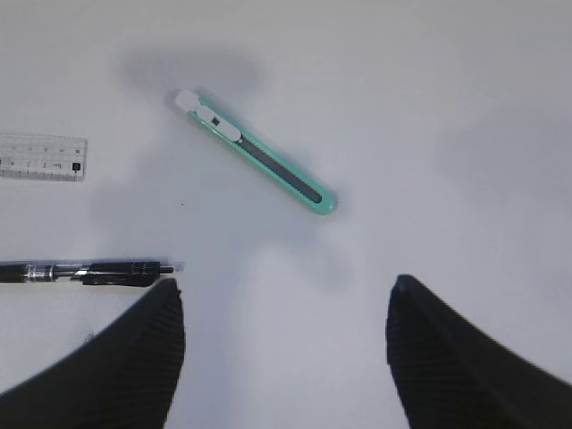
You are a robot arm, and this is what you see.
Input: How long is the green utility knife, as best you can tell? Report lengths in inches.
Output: 5
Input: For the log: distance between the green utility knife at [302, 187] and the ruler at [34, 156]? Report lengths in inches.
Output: 7
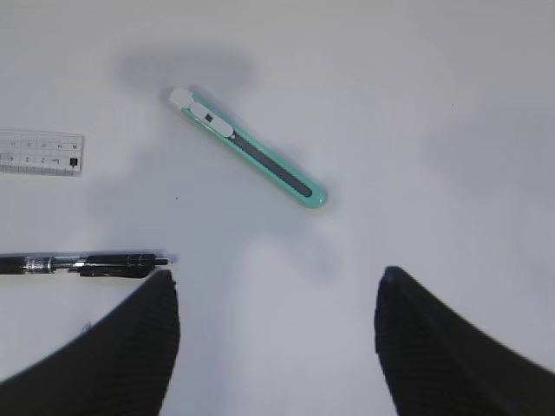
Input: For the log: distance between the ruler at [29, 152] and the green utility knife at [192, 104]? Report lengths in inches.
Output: 5
